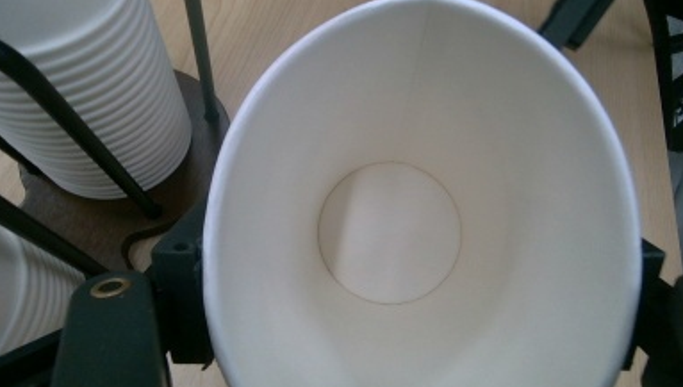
Q: Quick sanity check: the point at x=373, y=291 more than 6 centimetres out from the camera? True or false?
A: True.
Q: Quick sanity check: the point at x=603, y=327 more than 5 centimetres out from the camera? True or false?
A: True.
Q: Quick sanity check: the point at x=197, y=355 more than 20 centimetres out from the camera? True or false?
A: False.
Q: Quick sanity check: the point at x=658, y=91 more than 10 centimetres out from the camera? True or false?
A: True.
Q: Quick sanity check: the point at x=605, y=70 more than 53 centimetres out from the camera? True or false?
A: False.
